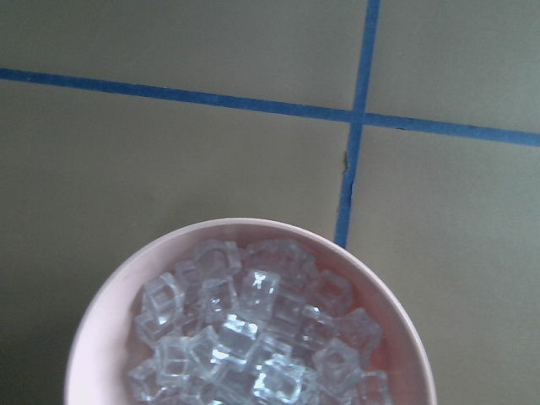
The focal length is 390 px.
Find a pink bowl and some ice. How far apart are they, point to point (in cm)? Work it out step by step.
Pink bowl: pixel (105, 349), depth ≈ 24.9 cm
Ice: pixel (336, 360), depth ≈ 24.3 cm
Difference across the image ≈ 14.6 cm
Depth difference = 24.9 - 24.3 = 0.6 cm
Straight-line distance = sqrt(difference across the image^2 + depth difference^2) = sqrt(14.6^2 + 0.6^2) = 14.6 cm
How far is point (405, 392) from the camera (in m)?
0.23
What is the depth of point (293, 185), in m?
0.32
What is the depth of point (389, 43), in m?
0.32
